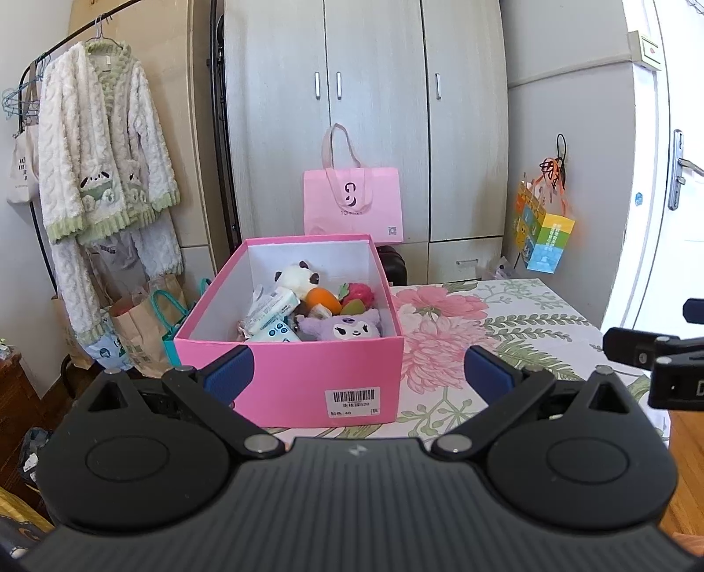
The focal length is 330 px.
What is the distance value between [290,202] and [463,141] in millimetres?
671

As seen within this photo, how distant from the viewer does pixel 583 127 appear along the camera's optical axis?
2.311 feet

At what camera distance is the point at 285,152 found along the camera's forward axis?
3.426 feet

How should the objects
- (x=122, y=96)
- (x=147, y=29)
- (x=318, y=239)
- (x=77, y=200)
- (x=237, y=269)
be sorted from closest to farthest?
(x=237, y=269) < (x=318, y=239) < (x=77, y=200) < (x=122, y=96) < (x=147, y=29)

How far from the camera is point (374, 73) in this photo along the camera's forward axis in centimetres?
97.3

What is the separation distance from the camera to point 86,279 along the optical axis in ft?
2.438

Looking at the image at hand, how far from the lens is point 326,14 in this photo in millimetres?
863

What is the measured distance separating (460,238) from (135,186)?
121.3 cm

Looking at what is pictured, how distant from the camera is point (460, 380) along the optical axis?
35.6 centimetres

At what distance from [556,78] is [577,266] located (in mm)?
605

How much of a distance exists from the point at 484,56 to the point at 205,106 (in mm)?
1102

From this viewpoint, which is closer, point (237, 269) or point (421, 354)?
point (421, 354)

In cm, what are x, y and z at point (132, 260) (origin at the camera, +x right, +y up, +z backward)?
(-96.0, 4.8, -118.4)

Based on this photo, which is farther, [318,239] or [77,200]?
[77,200]

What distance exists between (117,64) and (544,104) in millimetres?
1446

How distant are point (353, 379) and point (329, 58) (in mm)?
1047

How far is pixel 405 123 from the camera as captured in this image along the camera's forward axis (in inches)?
41.55

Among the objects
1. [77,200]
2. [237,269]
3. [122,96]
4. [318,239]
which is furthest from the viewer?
[122,96]

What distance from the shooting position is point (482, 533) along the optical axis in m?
0.035

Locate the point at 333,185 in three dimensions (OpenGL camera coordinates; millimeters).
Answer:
(-70, 278, -1033)

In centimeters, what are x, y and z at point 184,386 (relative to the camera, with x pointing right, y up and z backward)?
(-4.6, -3.1, -7.7)

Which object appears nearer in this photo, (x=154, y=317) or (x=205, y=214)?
(x=154, y=317)

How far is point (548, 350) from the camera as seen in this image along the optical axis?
1.270 ft
